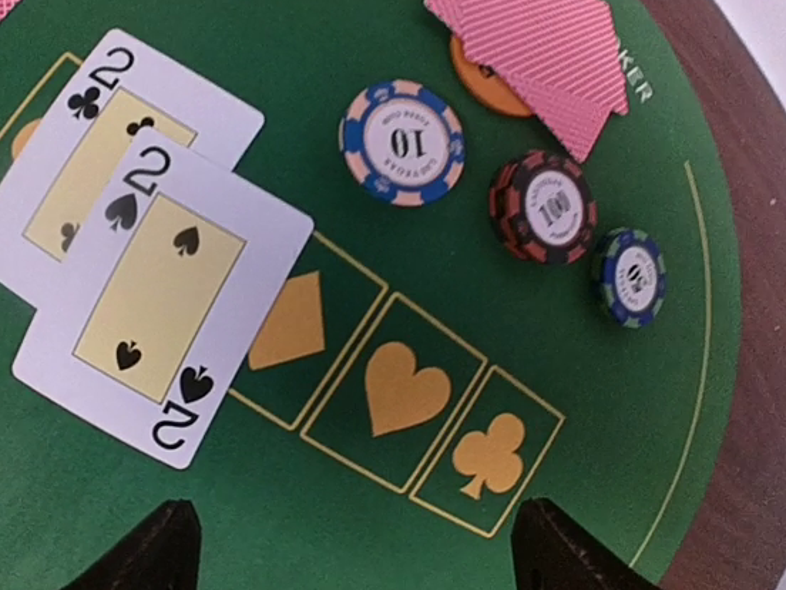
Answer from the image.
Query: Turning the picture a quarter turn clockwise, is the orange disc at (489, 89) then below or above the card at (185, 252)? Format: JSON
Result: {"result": "below"}
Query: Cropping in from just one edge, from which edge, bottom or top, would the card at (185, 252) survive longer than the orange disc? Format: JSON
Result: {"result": "top"}
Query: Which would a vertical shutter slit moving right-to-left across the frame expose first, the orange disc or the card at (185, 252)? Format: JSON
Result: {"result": "the orange disc"}
